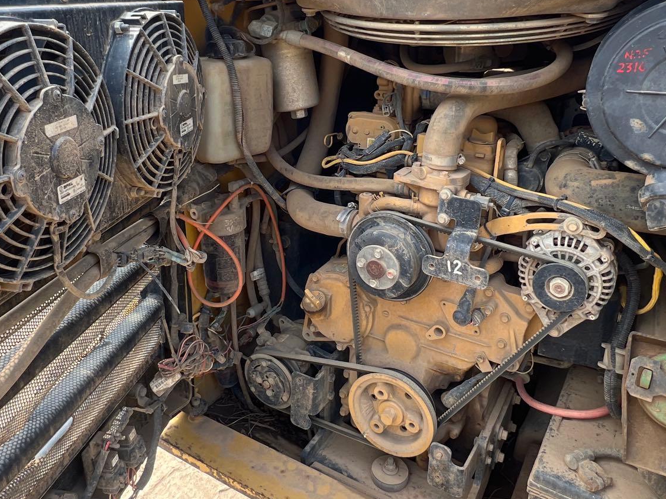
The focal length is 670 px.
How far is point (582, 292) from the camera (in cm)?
97.3
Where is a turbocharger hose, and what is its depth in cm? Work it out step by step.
Location: (438, 80)
Opposite edges: (280, 35), (561, 75)
Span in the image = √((561 - 280)² + (75 - 35)²) = 284 px
Physical span ≈ 44.2 cm
Distance from the camera = focal length × physical span / span in the image = 670 × 44.2 / 284 = 104.3 cm
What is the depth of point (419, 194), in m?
1.120
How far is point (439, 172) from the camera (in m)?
1.085
